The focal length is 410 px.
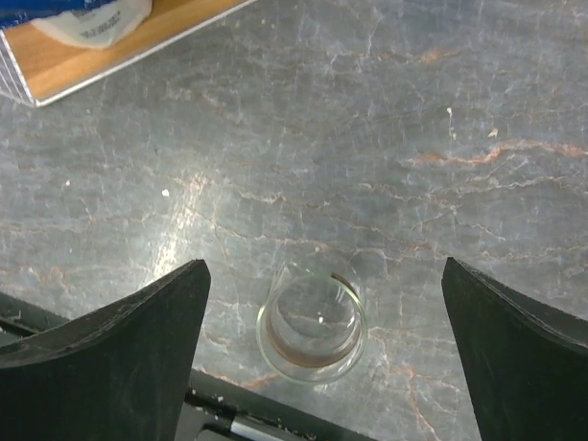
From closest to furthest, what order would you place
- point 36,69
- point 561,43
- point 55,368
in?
point 55,368, point 561,43, point 36,69

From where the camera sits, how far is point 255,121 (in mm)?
410

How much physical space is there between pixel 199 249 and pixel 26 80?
0.778ft

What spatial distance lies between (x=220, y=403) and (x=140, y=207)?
0.211 metres

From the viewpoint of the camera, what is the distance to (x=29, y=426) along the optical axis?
0.065m

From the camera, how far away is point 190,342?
0.134m

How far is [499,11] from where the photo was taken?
0.388 metres

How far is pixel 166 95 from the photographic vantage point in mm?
420

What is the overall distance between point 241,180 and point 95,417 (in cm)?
33.9

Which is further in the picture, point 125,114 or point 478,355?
point 125,114

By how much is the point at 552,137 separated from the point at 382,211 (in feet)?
0.596

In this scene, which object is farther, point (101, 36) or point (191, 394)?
point (191, 394)

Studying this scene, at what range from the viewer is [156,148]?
1.377 feet

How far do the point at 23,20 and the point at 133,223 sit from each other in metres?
0.218

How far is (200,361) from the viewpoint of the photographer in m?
0.412

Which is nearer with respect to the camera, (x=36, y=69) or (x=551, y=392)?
(x=551, y=392)

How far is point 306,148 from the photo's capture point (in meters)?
0.405

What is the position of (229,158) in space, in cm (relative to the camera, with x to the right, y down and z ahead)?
(-6.2, -6.1, 41.2)

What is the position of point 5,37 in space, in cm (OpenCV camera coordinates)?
(-28.6, -18.3, 43.6)

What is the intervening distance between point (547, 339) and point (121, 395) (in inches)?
3.45

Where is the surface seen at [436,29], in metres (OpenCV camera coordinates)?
(0.141, -0.188, 0.394)

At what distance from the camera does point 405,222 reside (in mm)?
394

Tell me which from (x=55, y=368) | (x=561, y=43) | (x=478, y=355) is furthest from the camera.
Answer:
(x=561, y=43)
